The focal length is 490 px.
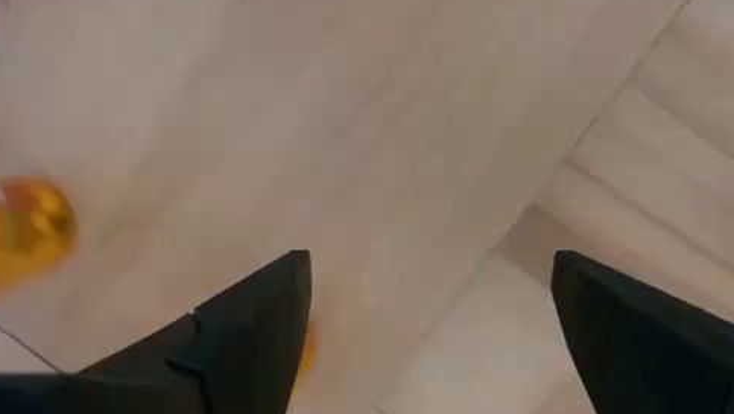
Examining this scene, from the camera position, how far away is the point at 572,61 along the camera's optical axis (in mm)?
154

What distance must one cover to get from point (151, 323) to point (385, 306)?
97 millimetres

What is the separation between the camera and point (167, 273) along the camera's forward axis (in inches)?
7.83

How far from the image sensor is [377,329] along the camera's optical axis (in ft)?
0.612

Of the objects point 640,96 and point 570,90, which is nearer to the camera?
point 570,90

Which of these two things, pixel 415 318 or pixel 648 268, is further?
pixel 648 268

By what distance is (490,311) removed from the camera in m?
0.223

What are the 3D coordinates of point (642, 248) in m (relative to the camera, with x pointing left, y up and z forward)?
(-0.117, -0.018, 0.204)

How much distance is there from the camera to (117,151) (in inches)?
7.53

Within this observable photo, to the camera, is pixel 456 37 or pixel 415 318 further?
pixel 415 318

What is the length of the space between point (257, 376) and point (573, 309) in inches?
2.37

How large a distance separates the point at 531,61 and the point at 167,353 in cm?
13.8

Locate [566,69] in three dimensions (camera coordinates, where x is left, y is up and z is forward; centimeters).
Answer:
(-6.5, 4.5, 15.5)

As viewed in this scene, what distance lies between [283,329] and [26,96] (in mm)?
169

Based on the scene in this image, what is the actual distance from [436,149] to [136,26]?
4.61 inches

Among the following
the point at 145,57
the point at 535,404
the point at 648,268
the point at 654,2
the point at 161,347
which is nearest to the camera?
the point at 161,347

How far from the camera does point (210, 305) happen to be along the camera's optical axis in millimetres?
80

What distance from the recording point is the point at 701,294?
0.203m

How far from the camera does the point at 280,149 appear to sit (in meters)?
0.179

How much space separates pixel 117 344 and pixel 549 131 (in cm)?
18.9

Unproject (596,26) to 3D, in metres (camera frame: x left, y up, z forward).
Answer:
(-0.073, 0.057, 0.151)

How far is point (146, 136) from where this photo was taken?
0.188m

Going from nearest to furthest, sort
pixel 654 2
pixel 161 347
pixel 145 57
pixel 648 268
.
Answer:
1. pixel 161 347
2. pixel 654 2
3. pixel 145 57
4. pixel 648 268
